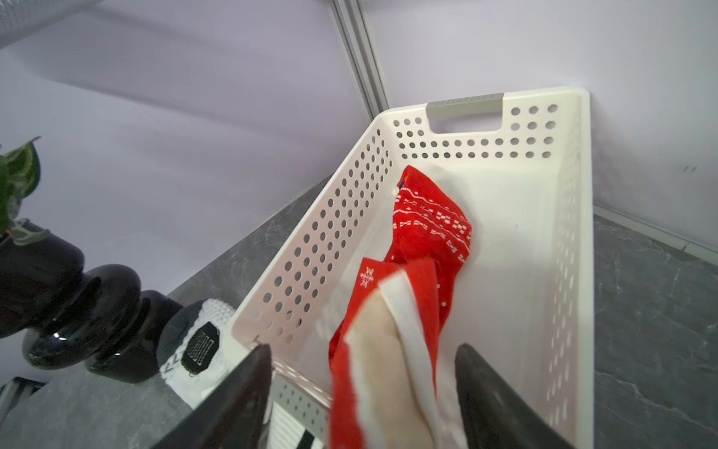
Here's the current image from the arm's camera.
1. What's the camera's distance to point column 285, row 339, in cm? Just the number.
21.5
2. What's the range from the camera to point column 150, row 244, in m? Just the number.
0.399
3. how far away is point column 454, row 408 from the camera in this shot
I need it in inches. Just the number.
6.8
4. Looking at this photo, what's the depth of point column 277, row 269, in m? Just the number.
0.207
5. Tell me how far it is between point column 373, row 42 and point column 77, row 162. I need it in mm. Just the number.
441
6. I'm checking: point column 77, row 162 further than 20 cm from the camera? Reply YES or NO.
YES
